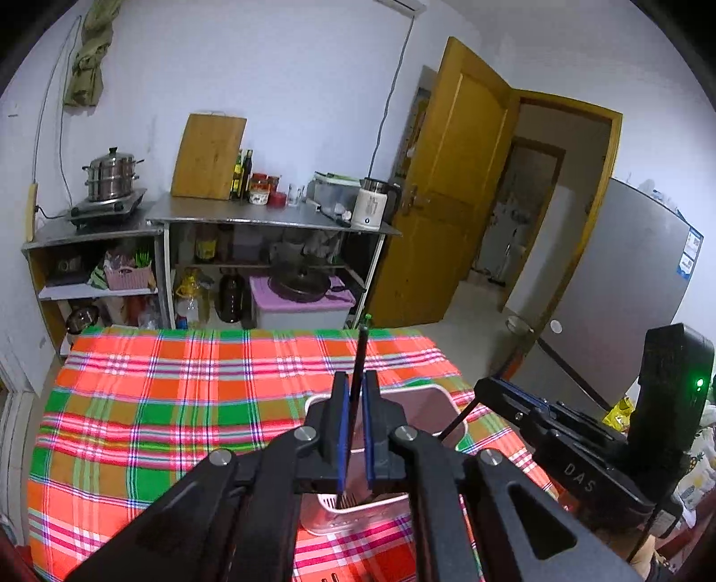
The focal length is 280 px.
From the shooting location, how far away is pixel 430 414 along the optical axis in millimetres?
273

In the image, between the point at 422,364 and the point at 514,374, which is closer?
the point at 422,364

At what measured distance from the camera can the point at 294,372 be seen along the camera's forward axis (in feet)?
1.404

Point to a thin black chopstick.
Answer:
[359, 358]

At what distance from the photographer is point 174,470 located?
0.220 m

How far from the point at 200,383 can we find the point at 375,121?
5.411 ft

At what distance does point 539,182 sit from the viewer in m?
2.542

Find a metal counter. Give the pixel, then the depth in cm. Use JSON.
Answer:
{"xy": [269, 220], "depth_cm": 106.2}

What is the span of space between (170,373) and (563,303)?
1256 millimetres

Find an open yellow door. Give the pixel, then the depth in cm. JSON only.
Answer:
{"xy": [448, 188], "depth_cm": 146.4}

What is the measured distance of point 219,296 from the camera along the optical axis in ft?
4.889

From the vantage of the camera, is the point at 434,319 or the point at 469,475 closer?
the point at 469,475

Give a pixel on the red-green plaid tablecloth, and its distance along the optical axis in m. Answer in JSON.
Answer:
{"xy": [179, 403], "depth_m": 0.306}

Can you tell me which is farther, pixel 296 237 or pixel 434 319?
pixel 434 319

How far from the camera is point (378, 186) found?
3.896 feet

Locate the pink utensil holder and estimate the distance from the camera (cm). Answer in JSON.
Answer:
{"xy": [430, 399], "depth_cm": 27.3}

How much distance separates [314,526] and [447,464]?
239 mm

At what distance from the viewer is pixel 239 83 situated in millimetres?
946

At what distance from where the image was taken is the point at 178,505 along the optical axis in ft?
0.146

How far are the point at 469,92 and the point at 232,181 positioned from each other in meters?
1.410

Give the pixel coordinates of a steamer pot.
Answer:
(112, 179)

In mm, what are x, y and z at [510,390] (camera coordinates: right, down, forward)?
(100, 53, 150)

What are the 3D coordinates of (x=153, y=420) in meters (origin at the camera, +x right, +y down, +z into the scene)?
(-0.258, 0.145, 0.263)
